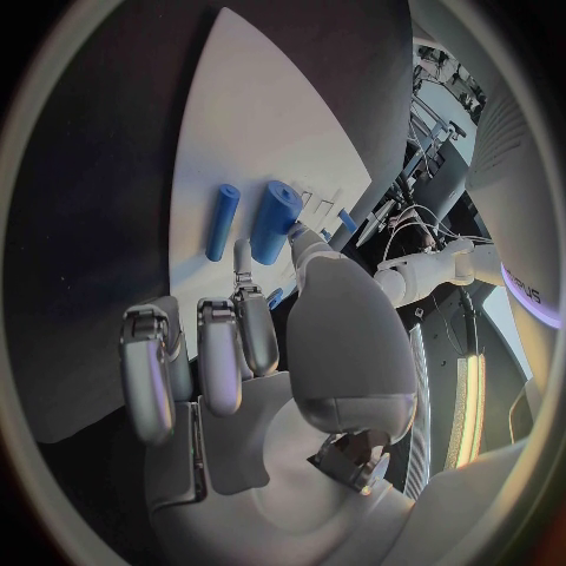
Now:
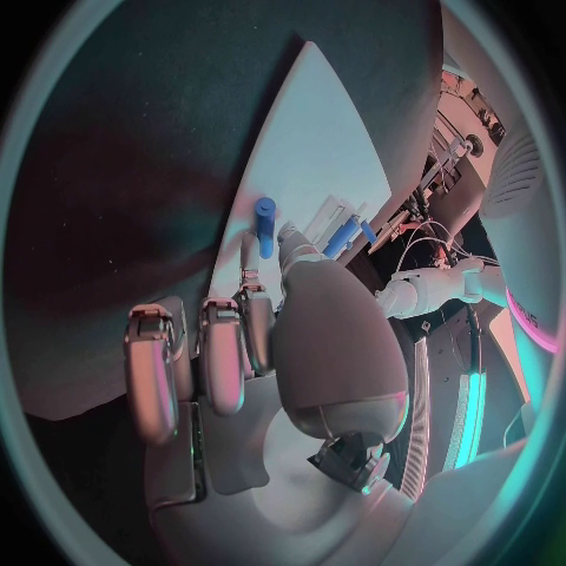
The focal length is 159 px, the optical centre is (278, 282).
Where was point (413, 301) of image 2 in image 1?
[401, 289]
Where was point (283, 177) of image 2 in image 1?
[228, 165]
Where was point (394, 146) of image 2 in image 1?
[366, 126]
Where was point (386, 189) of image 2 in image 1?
[364, 174]
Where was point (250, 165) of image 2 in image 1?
[185, 157]
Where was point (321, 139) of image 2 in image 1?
[268, 117]
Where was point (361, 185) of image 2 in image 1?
[332, 169]
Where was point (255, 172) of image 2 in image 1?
[192, 164]
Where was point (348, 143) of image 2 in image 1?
[305, 120]
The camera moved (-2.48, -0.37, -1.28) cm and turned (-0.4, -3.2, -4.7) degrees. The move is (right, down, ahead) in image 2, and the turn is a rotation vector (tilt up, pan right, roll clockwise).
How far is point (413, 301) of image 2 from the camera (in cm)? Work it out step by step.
Match in image 1: (401, 289)
Lens distortion: too large to triangulate
Depth by eye ≈ 34.7 cm
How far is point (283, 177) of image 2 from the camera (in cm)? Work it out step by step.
Match in image 1: (228, 165)
Lens distortion: too large to triangulate
Depth by eye ≈ 10.0 cm
